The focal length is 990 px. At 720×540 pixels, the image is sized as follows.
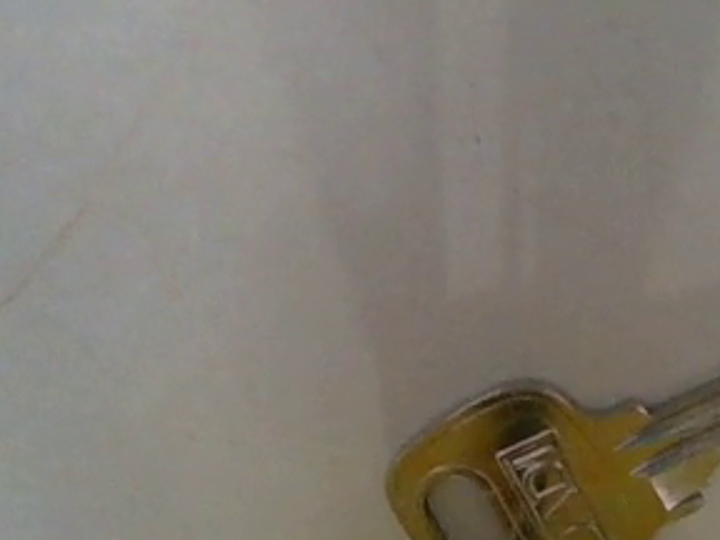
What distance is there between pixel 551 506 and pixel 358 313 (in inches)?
0.98

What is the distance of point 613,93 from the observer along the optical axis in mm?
80

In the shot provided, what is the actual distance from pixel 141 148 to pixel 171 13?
0.039 feet

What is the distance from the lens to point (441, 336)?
0.088 meters

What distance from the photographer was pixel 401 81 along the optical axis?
0.083 metres

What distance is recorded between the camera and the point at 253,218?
8.8cm

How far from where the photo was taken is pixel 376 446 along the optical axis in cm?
9.3

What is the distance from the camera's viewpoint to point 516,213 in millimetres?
84

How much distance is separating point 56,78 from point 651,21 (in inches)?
1.99

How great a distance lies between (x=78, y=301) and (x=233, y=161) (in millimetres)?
20

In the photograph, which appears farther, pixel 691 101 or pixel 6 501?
pixel 6 501

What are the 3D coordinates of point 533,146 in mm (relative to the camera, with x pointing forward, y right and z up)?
(82, 15, 10)

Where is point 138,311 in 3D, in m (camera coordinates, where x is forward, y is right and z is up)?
(0.093, -0.020, -0.004)

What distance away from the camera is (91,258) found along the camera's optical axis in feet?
0.301

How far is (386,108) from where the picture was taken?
8.3 cm
